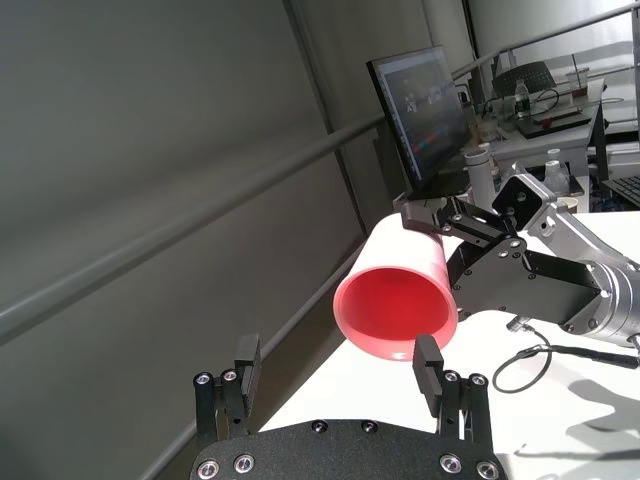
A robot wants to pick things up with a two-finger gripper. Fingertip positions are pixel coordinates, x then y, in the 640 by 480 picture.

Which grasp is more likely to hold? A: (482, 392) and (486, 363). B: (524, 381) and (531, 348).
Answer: B

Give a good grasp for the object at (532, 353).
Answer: [[521, 345], [528, 384]]

